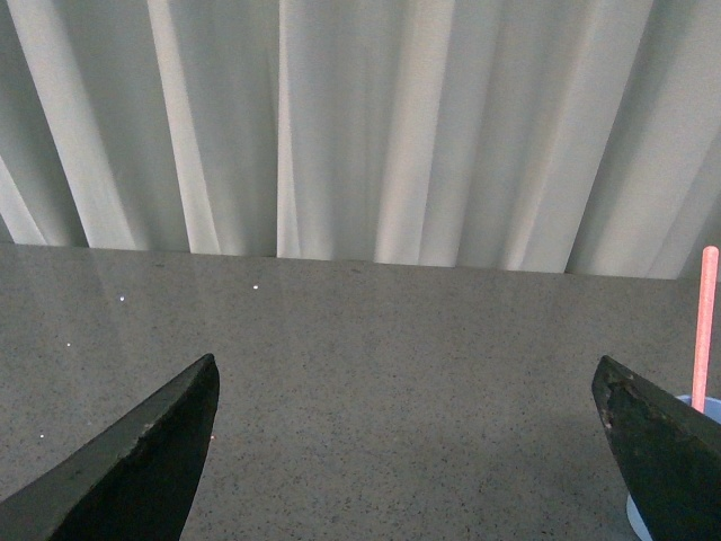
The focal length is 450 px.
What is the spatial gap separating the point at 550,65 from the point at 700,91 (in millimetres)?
168

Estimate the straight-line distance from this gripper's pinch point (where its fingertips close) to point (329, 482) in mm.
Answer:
301

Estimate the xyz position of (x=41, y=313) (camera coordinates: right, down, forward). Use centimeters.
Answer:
(-39.6, 4.6, 55.3)

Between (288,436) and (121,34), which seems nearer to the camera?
(288,436)

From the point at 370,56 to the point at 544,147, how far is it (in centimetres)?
24.5

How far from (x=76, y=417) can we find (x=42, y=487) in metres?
0.427

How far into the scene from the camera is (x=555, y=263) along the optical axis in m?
0.664

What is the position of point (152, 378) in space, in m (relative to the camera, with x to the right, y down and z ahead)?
(-0.213, 0.104, 0.460)

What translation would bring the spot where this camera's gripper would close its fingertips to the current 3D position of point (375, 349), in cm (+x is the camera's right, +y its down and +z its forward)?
(0.9, 6.1, 40.6)

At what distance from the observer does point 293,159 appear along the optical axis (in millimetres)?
578

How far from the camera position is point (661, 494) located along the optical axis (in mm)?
79

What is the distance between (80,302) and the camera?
0.576 meters

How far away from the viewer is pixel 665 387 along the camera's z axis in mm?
471

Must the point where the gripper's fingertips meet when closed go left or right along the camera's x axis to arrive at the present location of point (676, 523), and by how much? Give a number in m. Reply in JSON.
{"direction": "right", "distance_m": 0.045}

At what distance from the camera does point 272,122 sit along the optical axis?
1.953ft

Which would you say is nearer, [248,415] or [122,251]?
[248,415]

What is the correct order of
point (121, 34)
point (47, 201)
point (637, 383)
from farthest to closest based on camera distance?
point (47, 201) → point (121, 34) → point (637, 383)

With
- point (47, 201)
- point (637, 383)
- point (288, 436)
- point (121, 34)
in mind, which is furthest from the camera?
point (47, 201)

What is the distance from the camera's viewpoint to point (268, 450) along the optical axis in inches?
15.31

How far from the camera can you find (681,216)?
0.607 meters

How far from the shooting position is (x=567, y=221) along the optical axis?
61.8 cm

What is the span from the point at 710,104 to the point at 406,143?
0.350m

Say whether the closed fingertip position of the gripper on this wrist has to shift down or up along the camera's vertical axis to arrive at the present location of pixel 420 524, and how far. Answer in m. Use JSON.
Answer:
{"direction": "down", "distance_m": 0.164}

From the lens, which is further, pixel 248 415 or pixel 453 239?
pixel 453 239

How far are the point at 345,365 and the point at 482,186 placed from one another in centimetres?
31.9

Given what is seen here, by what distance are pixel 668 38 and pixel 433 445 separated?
0.511 meters

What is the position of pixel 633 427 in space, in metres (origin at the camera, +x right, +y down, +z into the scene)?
(0.052, 0.029, 0.085)
